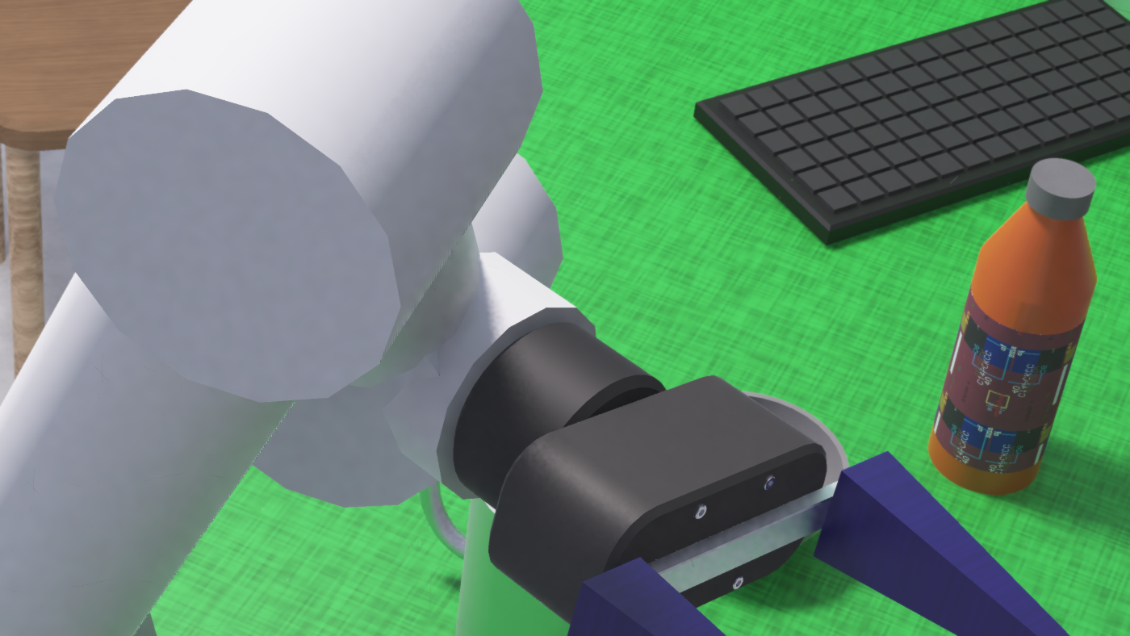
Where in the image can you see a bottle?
(1018,336)

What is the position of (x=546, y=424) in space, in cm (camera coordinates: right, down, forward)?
(-0.6, 3.4, 82.2)

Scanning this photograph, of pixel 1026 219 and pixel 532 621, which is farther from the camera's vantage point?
pixel 1026 219

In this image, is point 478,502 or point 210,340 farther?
point 478,502

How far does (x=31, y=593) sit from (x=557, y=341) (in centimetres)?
18.5

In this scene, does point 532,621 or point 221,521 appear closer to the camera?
point 532,621

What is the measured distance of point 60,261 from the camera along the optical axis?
267.1 centimetres

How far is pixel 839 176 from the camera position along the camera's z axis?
1439 mm

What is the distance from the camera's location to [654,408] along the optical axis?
2.730 feet

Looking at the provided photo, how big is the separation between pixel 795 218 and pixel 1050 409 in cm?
23.3

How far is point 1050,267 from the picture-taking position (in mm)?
1195

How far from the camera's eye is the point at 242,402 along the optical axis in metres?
0.735

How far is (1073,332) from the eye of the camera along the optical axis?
122.0cm

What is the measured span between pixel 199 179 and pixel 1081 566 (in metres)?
0.700

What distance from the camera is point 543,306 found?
0.850 metres

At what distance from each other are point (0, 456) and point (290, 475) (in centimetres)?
13.1

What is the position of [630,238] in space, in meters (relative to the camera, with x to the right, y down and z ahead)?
(0.036, -0.043, 1.404)

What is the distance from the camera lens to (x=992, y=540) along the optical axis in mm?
1254
